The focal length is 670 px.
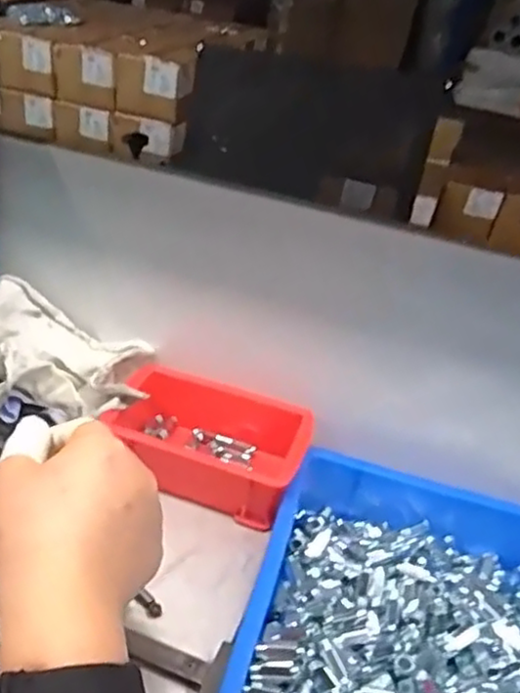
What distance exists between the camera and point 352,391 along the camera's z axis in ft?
1.811

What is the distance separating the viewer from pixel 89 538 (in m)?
0.254

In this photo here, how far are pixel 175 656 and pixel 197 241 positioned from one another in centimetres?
29.8

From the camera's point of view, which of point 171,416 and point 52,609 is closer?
point 52,609

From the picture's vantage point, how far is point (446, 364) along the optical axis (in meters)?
0.525

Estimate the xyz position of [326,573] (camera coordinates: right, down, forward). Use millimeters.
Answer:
(45, 157, 452)

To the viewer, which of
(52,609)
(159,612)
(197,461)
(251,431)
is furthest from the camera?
(251,431)

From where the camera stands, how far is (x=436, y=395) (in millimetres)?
540

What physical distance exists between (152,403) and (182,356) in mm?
50

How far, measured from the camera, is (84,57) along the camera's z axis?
213.8 centimetres

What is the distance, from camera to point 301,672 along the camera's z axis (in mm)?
363

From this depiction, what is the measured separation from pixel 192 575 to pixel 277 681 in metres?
0.108

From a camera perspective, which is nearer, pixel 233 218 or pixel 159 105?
pixel 233 218

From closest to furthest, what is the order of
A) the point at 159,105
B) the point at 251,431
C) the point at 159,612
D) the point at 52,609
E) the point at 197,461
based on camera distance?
the point at 52,609
the point at 159,612
the point at 197,461
the point at 251,431
the point at 159,105

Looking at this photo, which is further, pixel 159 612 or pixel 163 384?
pixel 163 384

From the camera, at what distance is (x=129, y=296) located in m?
0.564

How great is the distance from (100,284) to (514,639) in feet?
1.341

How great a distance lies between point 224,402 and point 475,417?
0.635 ft

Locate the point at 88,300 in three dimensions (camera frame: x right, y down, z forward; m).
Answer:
(-0.150, -0.037, 0.577)

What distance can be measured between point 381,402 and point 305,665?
0.784 ft

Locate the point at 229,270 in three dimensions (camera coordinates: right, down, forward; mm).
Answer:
(-27, -54, 528)

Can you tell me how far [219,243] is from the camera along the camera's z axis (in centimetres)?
51.6

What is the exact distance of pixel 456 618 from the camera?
0.435 meters
